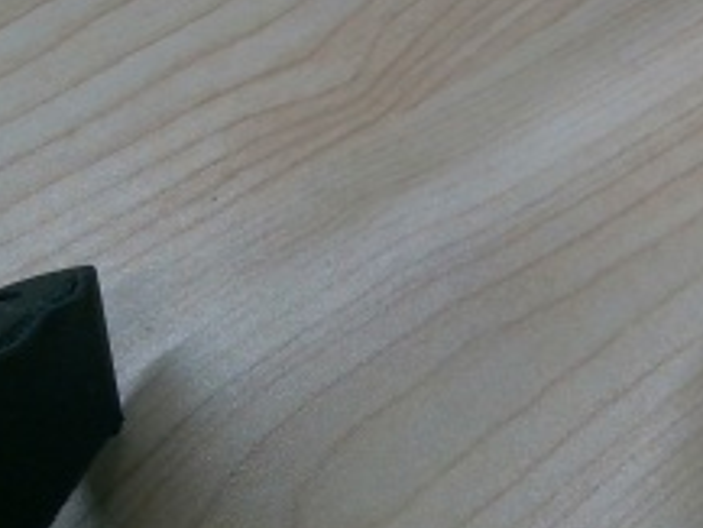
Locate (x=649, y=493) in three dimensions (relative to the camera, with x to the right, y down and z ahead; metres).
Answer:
(0.039, 0.030, 0.087)

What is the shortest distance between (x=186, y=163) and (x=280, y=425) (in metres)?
0.045

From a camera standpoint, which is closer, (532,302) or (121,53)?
(532,302)

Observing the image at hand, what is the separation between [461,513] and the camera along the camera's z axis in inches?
3.47

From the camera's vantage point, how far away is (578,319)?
98mm

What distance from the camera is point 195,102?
119 mm

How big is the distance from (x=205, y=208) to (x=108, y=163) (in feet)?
0.060

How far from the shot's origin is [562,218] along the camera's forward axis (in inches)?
4.14

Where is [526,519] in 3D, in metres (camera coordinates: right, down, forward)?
(0.023, 0.033, 0.087)

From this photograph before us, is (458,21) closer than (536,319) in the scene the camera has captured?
No

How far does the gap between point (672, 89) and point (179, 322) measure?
0.284 ft

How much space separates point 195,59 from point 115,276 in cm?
4.1

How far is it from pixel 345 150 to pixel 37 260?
0.161 feet

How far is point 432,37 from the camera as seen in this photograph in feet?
0.400

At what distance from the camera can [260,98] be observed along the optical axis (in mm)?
119

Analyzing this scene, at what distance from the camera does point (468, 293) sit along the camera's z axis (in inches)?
3.98

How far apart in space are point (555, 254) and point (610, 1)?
0.051 m

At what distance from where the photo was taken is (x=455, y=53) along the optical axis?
12.0 cm

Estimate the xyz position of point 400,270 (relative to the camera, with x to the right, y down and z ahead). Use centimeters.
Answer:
(0.7, 0.1, 10.4)

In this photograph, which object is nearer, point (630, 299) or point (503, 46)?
point (630, 299)

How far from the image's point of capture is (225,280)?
0.345 feet
